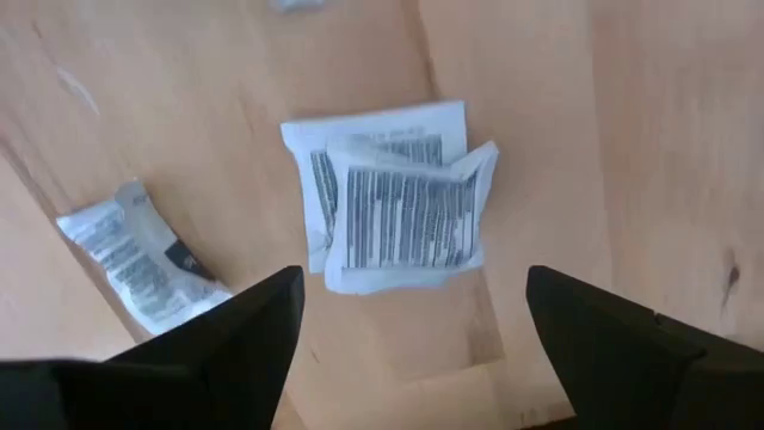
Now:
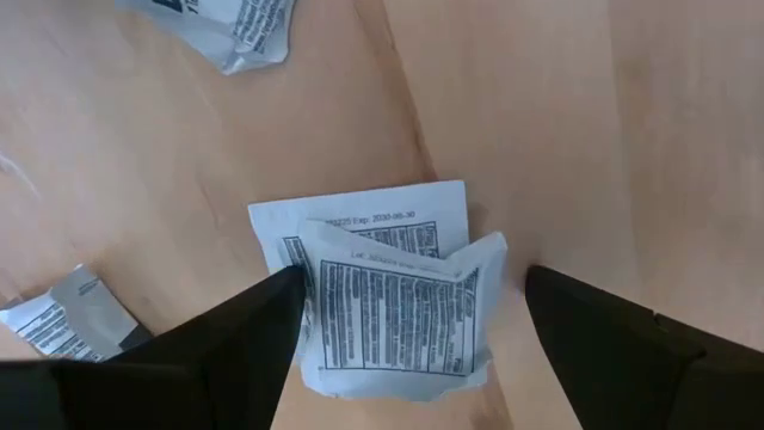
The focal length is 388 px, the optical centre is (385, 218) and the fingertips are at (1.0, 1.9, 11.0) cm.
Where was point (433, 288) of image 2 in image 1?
[441, 189]
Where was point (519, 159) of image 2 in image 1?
[510, 83]
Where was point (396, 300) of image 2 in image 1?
[412, 201]
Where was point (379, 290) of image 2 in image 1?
[398, 192]
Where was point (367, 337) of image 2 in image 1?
[385, 236]
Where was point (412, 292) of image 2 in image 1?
[425, 192]
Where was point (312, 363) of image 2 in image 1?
[335, 265]
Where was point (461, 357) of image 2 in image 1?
[461, 249]
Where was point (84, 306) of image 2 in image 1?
[137, 215]
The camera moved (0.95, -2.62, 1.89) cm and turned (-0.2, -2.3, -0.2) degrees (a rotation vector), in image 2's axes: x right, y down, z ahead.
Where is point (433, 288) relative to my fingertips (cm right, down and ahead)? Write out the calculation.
Same point in image 1: (441, 189)
Lens distortion: small
Corrected for the turn = (441, 189) rotated by (0.2, 2.3, 0.2) degrees = (457, 188)
Parallax in y = 188 - 288 = -100 px
Pixels from centre = 188 - 218 = -30 px
Depth = (focal length * move down - pixels from centre * move ahead) / parallax = (388 * (-2.62) - (-30) * 1.89) / (-100) = (-1016.56 - (-56.7)) / (-100) = -959.86 / (-100) = 9.6 cm
Right of the camera = (x - centre x) * depth / focal length = (433 - 385) * 9.6 / 388 = 1.2 cm
Down from the camera = (y - centre y) * depth / focal length = (288 - 218) * 9.6 / 388 = 1.7 cm
From the fingertips = (right, down, depth) - fingertips = (1.2, 1.7, 9.6) - (1.0, 1.9, 11.0) = (0.2, -0.2, -1.4) cm
Between the fingers? yes
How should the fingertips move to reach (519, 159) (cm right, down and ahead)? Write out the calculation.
Same point in image 1: (510, 83)
Lens distortion: small
Corrected for the turn = (510, 83) rotated by (0.2, 2.3, 0.2) degrees = (528, 80)
Parallax in y = 80 - 159 = -79 px
Pixels from centre = 80 - 218 = -138 px
Depth = (focal length * move down - pixels from centre * move ahead) / parallax = (388 * (-2.62) - (-138) * 1.89) / (-79) = (-1016.56 - (-260.82)) / (-79) = -755.74 / (-79) = 9.6 cm
Right of the camera = (x - centre x) * depth / focal length = (519 - 385) * 9.6 / 388 = 3.3 cm
Down from the camera = (y - centre y) * depth / focal length = (159 - 218) * 9.6 / 388 = -1.5 cm
From the fingertips = (right, down, depth) - fingertips = (3.3, -1.5, 9.6) - (1.0, 1.9, 11.0) = (2.3, -3.4, -1.4) cm
Between the fingers? no
